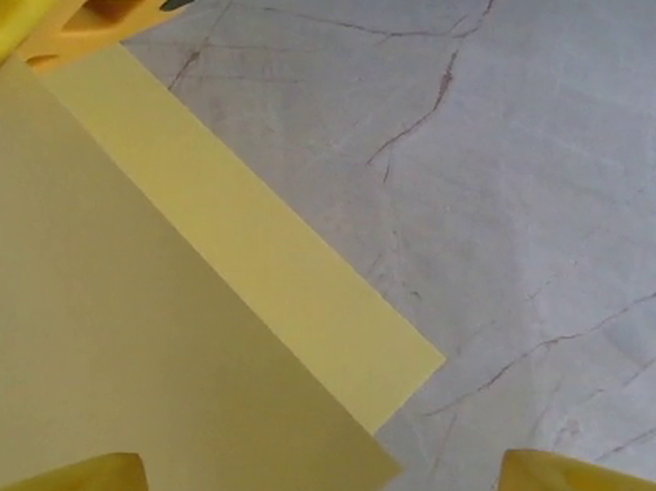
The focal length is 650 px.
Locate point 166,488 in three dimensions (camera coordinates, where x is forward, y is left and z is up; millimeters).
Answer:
(101, 25, -38)

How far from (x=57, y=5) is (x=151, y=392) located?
0.056 metres

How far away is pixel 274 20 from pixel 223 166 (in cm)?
3.4

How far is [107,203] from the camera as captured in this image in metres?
0.094

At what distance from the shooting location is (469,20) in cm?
13.8

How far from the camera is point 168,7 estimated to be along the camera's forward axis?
3.93 inches

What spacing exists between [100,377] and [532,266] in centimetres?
8.4

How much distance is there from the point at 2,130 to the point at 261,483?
6.5cm

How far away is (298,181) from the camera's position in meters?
0.136

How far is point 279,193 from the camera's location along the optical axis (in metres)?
0.136

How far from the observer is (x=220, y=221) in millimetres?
134

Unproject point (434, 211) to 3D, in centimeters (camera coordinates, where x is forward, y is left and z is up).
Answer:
(13.4, -2.2, 0.7)

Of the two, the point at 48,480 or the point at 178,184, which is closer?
the point at 48,480

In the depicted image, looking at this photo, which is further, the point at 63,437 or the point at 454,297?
the point at 454,297

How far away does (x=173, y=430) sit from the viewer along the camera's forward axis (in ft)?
0.322

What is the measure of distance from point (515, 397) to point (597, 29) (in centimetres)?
7.8

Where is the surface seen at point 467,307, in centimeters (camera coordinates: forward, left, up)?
(13.2, -2.8, -1.2)

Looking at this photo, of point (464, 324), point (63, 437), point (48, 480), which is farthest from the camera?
point (464, 324)

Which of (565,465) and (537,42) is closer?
(565,465)

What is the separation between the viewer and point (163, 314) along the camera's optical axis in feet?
0.310

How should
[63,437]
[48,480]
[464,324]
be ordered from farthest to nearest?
[464,324] > [63,437] > [48,480]

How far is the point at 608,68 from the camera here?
13.5cm

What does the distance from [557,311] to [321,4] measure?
8.1cm
